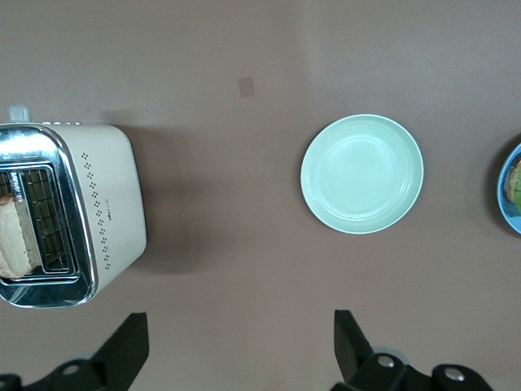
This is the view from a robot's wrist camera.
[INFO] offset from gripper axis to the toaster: Left: 23 cm, then up: 3 cm
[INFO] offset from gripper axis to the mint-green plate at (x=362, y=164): Right: 18 cm, then up: 9 cm
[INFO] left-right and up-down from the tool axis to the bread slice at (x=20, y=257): Left: 30 cm, then down: 3 cm
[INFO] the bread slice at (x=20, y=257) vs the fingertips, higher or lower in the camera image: Higher
